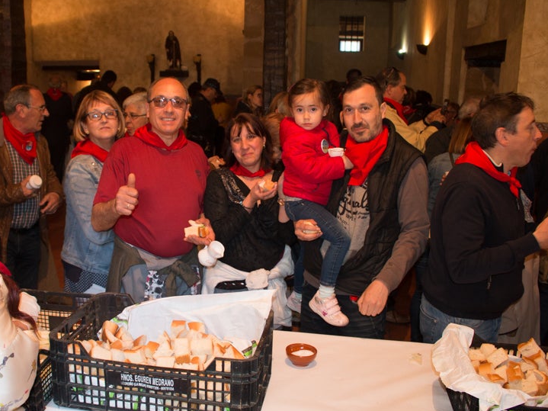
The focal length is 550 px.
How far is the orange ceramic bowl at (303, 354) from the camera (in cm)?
191.4
